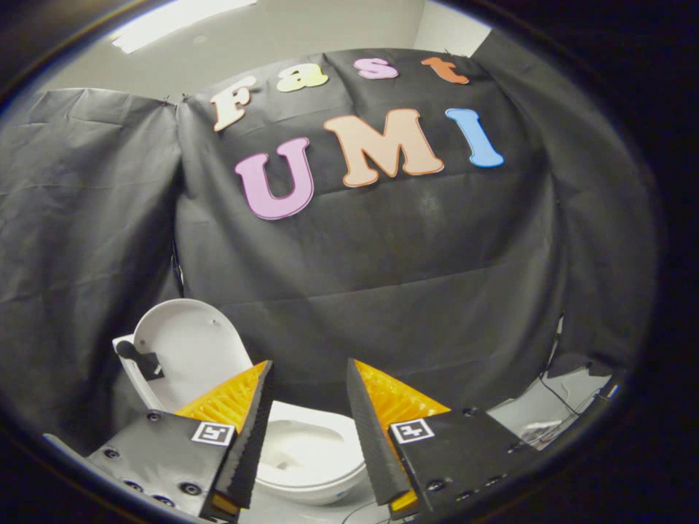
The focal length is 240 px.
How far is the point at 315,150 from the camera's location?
2.295 feet

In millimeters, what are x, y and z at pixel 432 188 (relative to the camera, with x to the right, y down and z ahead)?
(265, -262, 689)

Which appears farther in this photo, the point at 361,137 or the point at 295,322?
the point at 295,322

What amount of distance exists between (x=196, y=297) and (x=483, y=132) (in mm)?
1322

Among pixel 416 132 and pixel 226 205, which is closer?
pixel 416 132

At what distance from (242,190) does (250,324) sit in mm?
569

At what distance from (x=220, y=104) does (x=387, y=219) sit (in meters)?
0.922

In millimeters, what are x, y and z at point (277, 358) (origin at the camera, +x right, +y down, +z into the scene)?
(-251, 402, 771)

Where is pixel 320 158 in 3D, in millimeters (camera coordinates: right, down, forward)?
(-82, -386, 702)

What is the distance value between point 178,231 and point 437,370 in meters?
1.180

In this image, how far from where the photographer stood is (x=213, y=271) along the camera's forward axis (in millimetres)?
791

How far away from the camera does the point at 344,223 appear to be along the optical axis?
0.732 meters

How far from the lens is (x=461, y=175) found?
0.675m

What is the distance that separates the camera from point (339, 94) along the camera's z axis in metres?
0.665

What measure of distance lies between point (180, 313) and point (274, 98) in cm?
92.7

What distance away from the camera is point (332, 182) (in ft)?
2.339

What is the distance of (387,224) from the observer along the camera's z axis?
0.716m

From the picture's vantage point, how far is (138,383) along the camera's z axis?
273 mm

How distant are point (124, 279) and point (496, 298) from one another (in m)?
1.282

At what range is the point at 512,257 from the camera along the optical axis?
0.690 metres
